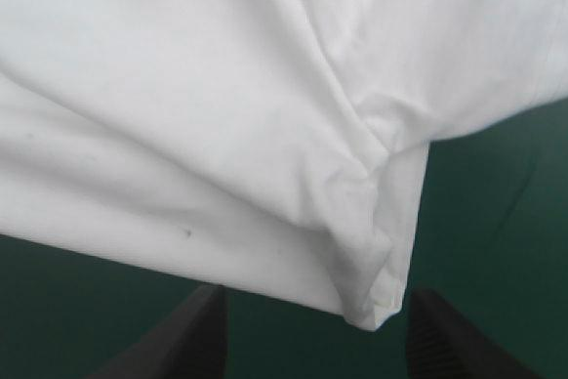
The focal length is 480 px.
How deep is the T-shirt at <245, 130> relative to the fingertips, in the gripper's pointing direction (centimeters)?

6.4 cm

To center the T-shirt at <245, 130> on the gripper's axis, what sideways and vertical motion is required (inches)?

Left by 1.0 in and up by 1.4 in

